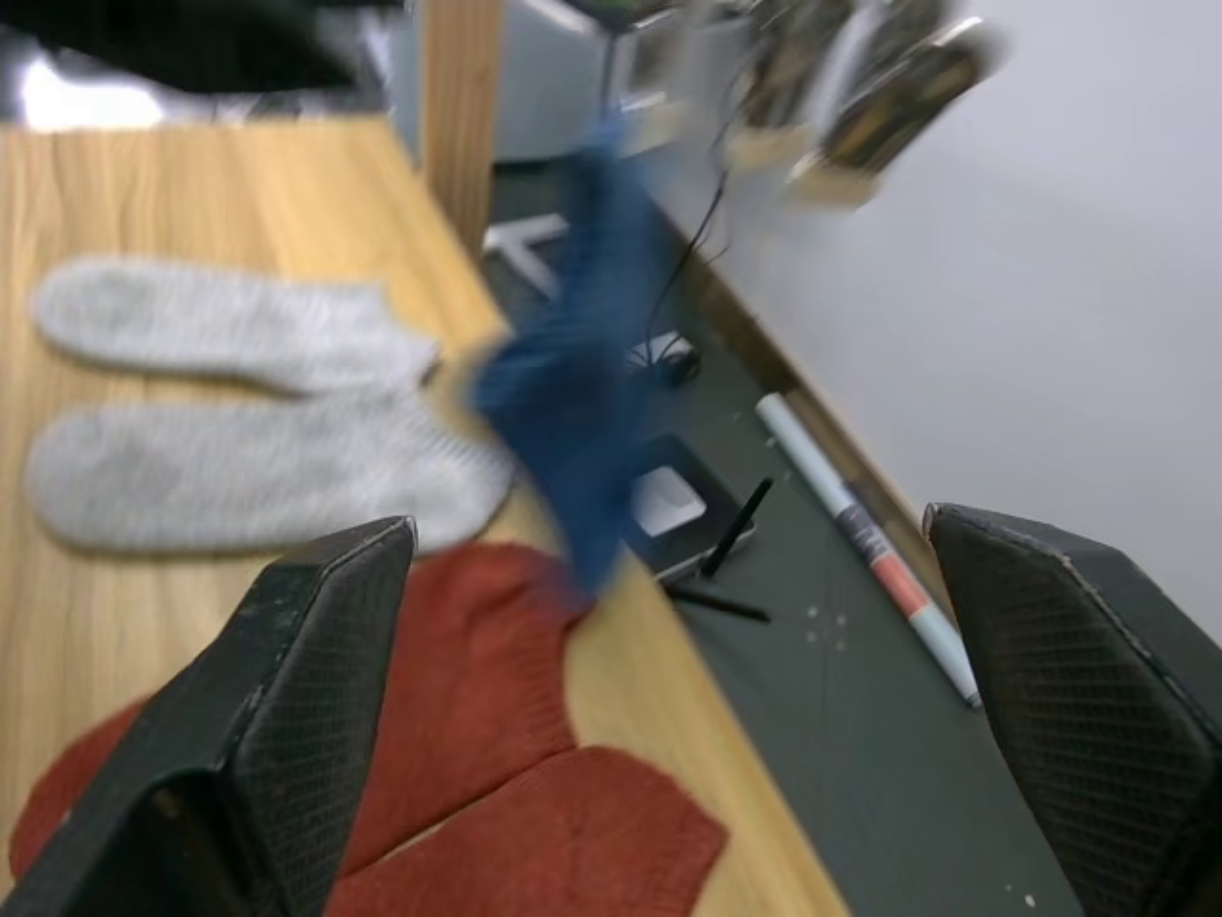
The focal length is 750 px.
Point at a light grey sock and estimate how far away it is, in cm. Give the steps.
Location: (142, 314)
Opposite edges: (32, 303), (438, 351)
Apparent size = √((438 − 32)² + (351 − 303)²) = 409 px
Actual size ≈ 18.6 cm
Distance from the camera = focal length × actual size ÷ apparent size = 750 × 18.6 ÷ 409 = 34.1 cm
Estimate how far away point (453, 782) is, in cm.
23.9
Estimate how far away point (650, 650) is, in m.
0.286
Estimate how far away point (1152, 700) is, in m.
0.062
